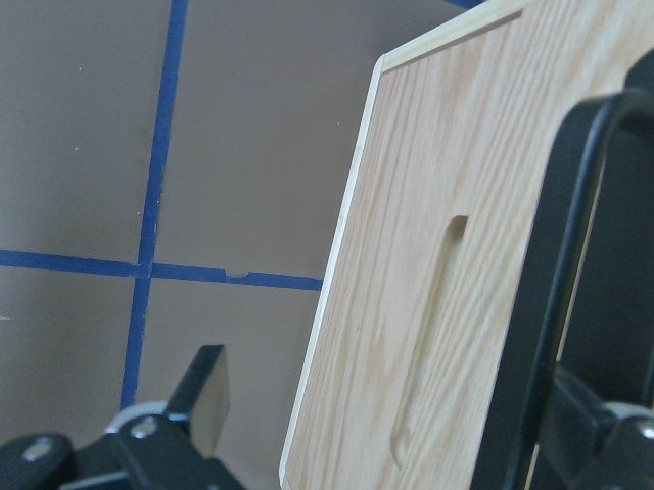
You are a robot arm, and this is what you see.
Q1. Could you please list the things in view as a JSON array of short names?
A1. ["grey surface", "blue lines", "wooden panel with a long groove", "black object with a rounded edge", "black gripper parts"]

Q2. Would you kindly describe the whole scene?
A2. A pale wooden panel with a light border and a long groove is seen at an angle over a grey surface marked with crossing blue lines. A black object with a rounded edge is at the right, and black gripper parts show at the bottom left and bottom right.

Q3. Report the depth value at the point @ 545,276. Tell me briefly.
A3. 122 mm.

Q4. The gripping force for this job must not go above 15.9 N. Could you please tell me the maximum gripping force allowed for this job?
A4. The maximum gripping force allowed is 15.9 N.

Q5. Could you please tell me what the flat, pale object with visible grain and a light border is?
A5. It is a wooden panel with a long, rounded groove in it.

